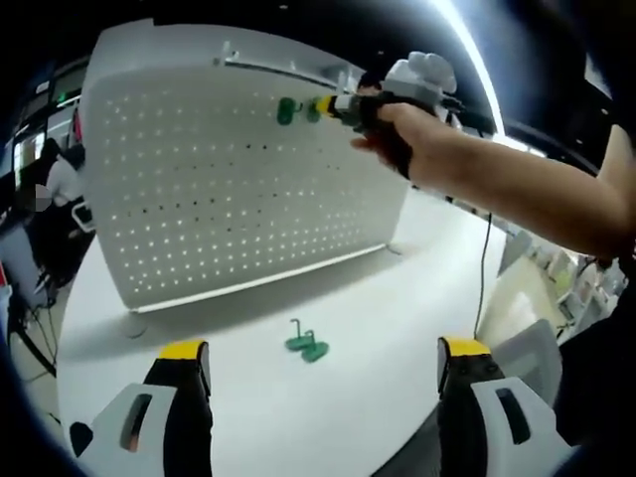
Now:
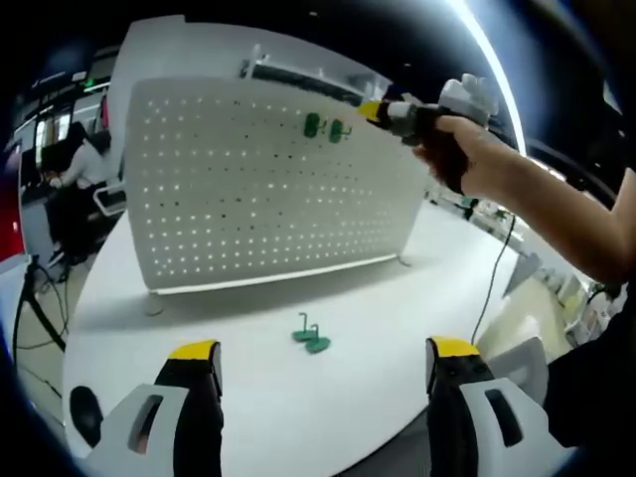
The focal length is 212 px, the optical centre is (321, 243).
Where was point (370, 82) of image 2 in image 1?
[343, 73]
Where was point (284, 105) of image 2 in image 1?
[255, 91]
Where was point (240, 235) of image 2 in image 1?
[218, 238]
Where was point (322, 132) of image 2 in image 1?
[298, 117]
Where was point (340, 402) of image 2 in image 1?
[347, 411]
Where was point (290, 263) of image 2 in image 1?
[275, 264]
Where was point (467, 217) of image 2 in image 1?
[450, 199]
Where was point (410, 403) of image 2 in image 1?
[420, 401]
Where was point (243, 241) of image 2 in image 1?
[222, 246]
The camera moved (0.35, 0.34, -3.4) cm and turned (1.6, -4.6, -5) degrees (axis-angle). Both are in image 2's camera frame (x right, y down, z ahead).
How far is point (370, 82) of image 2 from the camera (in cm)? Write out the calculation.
Same point in image 1: (343, 73)
Lens distortion: too large to triangulate
Depth ≈ 218.3 cm
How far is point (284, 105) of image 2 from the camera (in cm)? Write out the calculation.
Same point in image 1: (255, 91)
Lens distortion: too large to triangulate
Depth ≈ 27.4 cm
